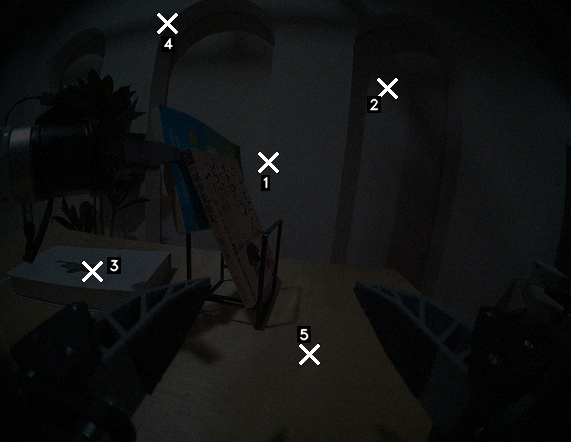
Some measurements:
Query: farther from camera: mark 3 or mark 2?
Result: Farther: mark 2
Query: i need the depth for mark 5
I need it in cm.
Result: Roughly 25.9 cm.
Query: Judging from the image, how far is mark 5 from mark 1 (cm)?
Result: My estimate is 122.5 cm.
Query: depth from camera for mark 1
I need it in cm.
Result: It's roughly 135.5 cm from the lens.
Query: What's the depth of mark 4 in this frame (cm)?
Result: Its depth is about 118.6 cm.
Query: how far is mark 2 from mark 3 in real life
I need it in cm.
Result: 182.5 cm or so.
